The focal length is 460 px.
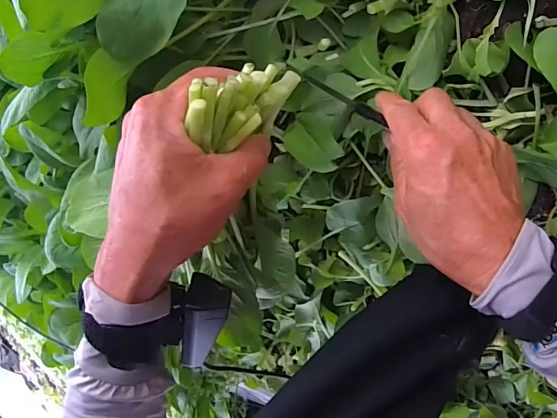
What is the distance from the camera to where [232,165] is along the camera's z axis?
270mm

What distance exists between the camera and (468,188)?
260 mm

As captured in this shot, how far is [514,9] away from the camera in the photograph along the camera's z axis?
301 millimetres

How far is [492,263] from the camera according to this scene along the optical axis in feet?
0.83

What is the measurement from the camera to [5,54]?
0.31 meters

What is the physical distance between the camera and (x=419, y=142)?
0.27 metres

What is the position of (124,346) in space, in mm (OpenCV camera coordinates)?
(-99, 87, 271)

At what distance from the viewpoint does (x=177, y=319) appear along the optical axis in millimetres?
295

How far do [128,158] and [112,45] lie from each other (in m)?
0.13

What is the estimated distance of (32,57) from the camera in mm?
330

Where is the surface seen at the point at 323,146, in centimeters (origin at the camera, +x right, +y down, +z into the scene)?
(4.4, -6.1, 44.4)

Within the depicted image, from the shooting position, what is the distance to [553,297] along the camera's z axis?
0.24m

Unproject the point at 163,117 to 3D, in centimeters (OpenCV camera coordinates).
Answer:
(-6.6, -5.1, 25.1)
